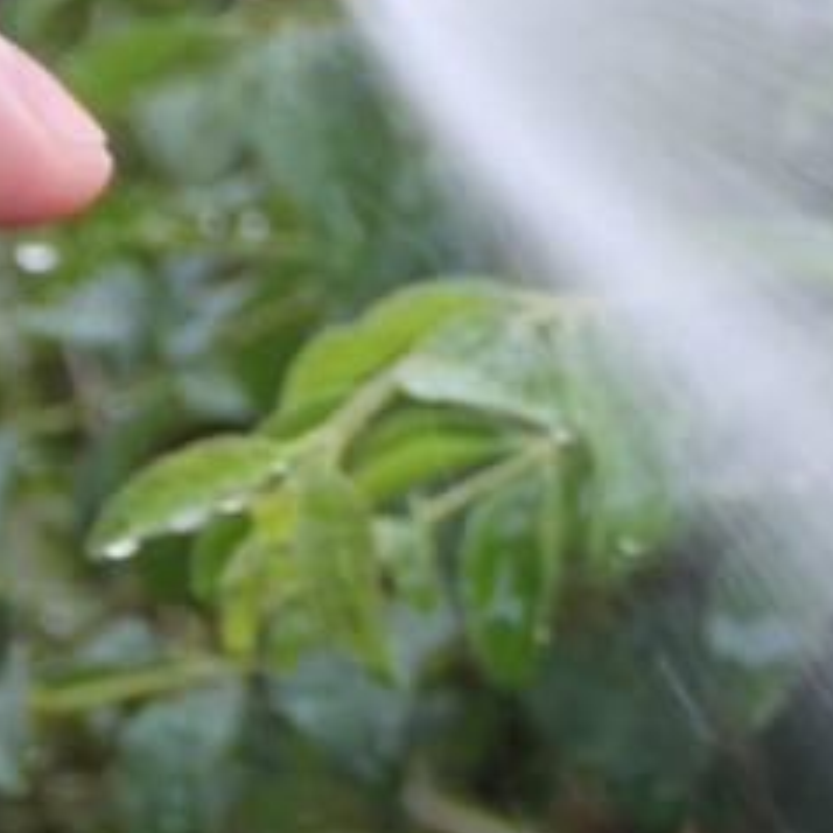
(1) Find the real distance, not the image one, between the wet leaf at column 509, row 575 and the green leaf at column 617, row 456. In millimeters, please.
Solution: 26 mm
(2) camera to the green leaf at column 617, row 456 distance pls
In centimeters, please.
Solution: 56 cm
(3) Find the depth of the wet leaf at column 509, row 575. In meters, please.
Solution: 0.58 m
